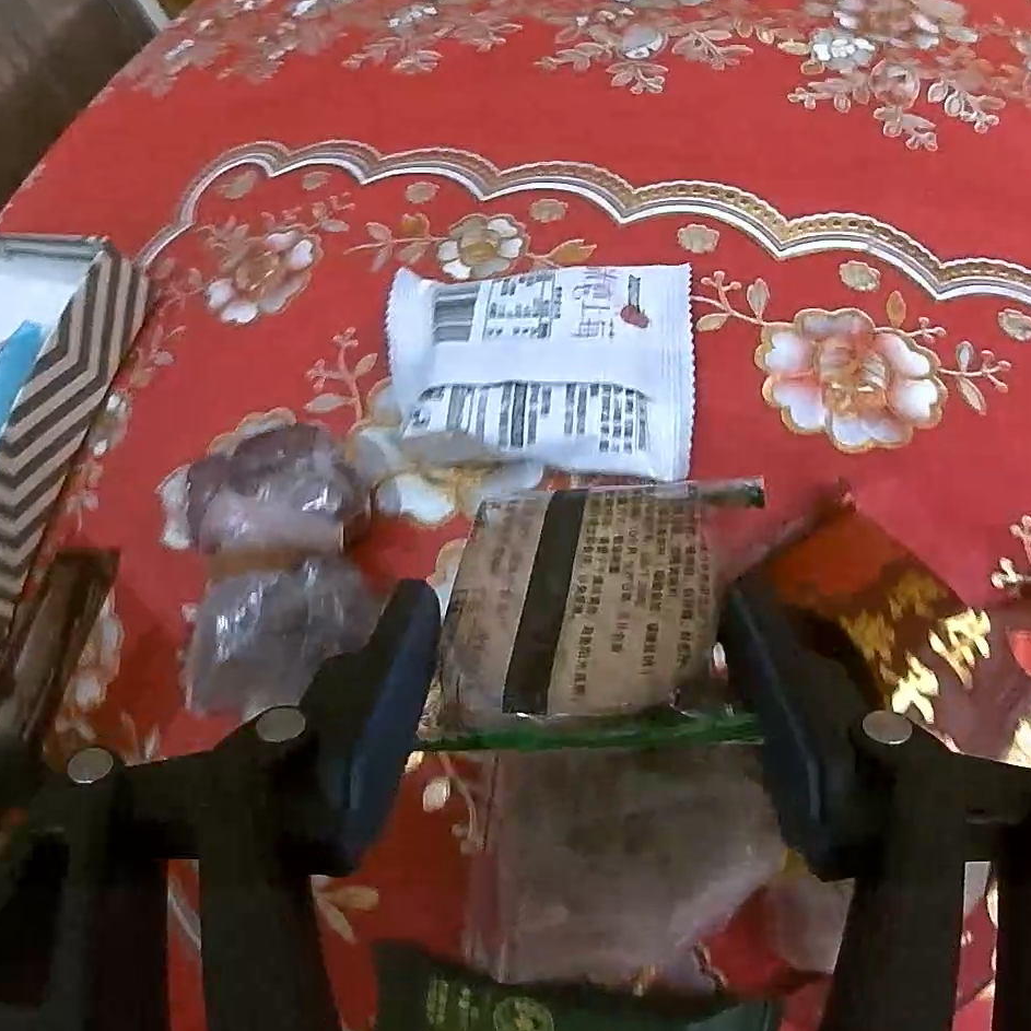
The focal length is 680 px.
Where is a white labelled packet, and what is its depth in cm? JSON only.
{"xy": [535, 370], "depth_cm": 16.4}
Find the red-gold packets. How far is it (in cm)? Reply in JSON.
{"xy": [1027, 632], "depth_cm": 9.8}
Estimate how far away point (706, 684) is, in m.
0.094
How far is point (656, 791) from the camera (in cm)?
10.8
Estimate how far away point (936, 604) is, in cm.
10.4
